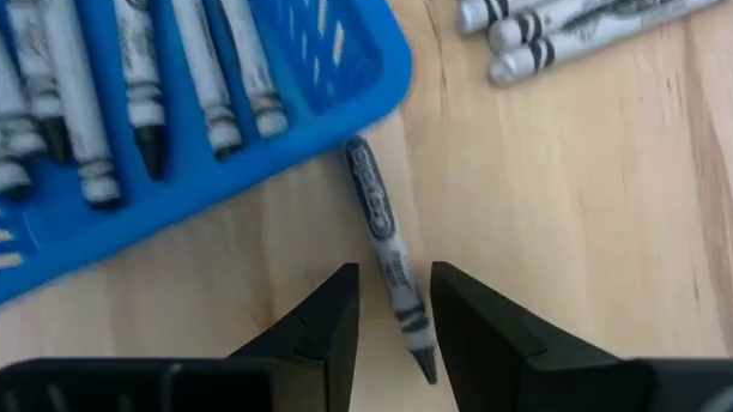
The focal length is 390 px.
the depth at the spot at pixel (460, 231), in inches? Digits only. 4
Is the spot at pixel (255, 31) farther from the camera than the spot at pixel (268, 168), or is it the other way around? spot at pixel (255, 31)
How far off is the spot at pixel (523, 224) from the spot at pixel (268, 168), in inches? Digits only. 3
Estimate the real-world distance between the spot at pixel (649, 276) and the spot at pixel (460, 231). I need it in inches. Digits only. 2
